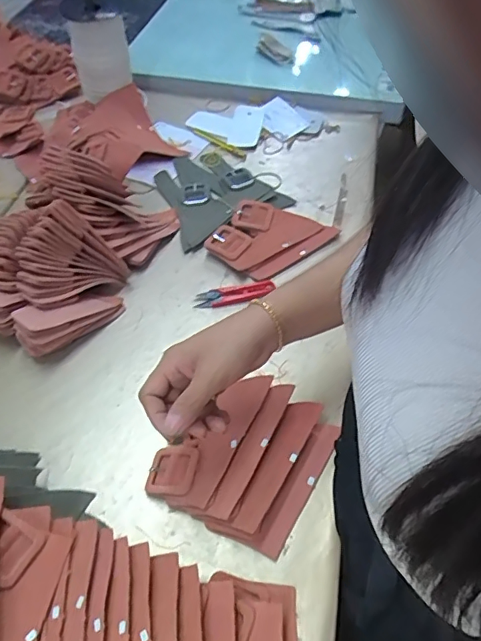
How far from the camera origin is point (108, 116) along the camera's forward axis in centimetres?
81.5

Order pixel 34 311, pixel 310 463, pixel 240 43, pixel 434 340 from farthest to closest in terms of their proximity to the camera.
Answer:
1. pixel 240 43
2. pixel 34 311
3. pixel 310 463
4. pixel 434 340

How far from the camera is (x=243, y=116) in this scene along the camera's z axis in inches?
33.33

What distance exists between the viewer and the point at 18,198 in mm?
746

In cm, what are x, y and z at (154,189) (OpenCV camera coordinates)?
(-13.0, -19.9, 75.3)

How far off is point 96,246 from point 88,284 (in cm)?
4.7

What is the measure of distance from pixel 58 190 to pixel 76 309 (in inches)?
5.79

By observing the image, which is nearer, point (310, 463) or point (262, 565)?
point (262, 565)

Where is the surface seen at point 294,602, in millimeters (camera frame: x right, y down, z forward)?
(45, 235, 414)

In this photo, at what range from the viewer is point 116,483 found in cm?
47.7

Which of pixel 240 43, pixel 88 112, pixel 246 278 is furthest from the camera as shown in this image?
pixel 240 43

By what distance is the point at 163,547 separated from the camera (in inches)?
17.46

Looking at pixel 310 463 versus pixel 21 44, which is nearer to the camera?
pixel 310 463

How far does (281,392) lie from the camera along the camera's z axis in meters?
0.496

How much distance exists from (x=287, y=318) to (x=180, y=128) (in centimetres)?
54.9

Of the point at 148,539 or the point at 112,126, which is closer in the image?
the point at 148,539

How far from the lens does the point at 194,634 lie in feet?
1.226

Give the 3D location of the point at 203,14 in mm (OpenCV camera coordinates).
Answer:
(-90, -743, 1206)

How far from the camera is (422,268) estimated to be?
0.876ft

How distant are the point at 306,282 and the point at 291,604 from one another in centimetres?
27.2

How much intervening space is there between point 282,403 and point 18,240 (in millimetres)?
363

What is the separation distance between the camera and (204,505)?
439 mm

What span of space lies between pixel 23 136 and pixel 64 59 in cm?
19.4
